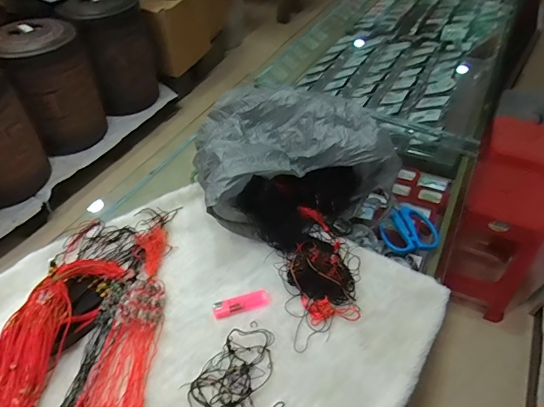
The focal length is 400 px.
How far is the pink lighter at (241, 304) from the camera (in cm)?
58.6
